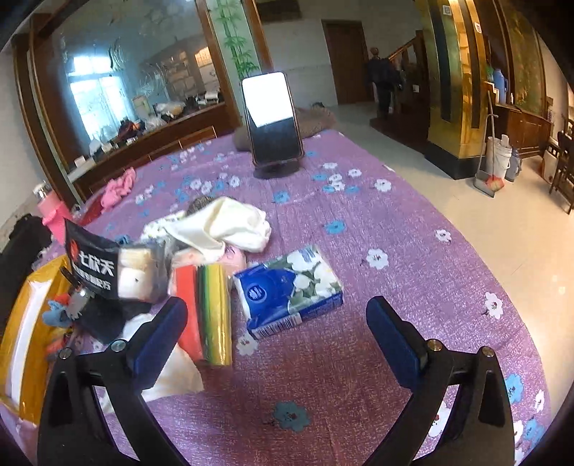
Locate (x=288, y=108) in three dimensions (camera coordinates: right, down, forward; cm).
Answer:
(2.0, -19.7, 30.4)

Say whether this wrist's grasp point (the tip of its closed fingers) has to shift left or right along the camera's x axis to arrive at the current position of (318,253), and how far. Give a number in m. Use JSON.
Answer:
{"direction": "right", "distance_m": 0.033}

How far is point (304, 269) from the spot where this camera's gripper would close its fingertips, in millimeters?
43

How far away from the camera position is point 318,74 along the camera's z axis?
10.689 ft

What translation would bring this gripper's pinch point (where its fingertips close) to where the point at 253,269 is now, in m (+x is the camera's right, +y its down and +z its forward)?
(-0.020, -0.009, 0.050)

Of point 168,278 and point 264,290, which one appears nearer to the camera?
point 264,290

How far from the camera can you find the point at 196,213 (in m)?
0.199

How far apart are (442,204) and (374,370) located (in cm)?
158.6

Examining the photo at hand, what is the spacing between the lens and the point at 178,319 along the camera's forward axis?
92 mm

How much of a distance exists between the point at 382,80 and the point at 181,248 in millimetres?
3040

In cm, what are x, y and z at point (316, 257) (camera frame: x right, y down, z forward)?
(3.2, 1.7, 17.1)

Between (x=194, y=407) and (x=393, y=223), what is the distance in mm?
247

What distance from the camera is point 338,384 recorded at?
116 millimetres

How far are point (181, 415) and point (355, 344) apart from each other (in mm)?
140

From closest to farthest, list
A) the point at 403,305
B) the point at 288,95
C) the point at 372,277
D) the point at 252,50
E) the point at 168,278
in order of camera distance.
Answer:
the point at 403,305
the point at 372,277
the point at 168,278
the point at 288,95
the point at 252,50

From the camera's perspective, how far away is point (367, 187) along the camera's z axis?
0.268m

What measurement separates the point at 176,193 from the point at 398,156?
208.8 cm

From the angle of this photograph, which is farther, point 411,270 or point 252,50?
point 252,50

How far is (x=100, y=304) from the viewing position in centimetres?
16.5

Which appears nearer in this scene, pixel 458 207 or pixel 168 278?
pixel 168 278

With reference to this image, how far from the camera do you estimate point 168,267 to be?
21.0cm

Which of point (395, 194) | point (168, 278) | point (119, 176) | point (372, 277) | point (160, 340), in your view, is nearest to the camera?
point (160, 340)

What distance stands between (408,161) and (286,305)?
2.100m

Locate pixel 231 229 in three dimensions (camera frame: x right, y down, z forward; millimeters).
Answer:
(-40, -6, 199)

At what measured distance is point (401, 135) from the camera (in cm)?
204.8

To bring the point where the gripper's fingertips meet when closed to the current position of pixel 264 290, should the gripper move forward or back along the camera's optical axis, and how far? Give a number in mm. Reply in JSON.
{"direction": "forward", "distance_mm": 32}

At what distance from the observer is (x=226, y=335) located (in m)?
0.147
